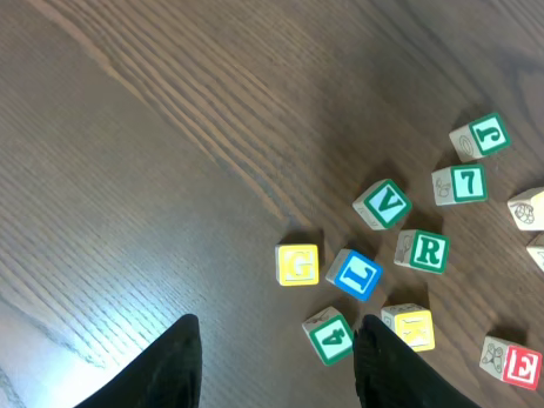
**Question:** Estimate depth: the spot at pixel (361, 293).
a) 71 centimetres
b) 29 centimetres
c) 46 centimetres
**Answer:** b)

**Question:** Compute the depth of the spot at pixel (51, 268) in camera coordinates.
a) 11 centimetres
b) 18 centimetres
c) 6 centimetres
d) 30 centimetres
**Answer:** d)

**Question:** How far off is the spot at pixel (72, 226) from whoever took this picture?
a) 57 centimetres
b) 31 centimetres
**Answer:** b)

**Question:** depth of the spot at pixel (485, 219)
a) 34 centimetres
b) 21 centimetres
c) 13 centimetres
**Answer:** a)

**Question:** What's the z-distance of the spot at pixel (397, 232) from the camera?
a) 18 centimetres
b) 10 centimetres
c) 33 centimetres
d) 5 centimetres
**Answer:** c)

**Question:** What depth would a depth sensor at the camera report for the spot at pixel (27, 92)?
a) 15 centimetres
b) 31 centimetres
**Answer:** b)

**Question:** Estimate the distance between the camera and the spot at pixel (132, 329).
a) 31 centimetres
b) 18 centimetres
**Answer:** a)

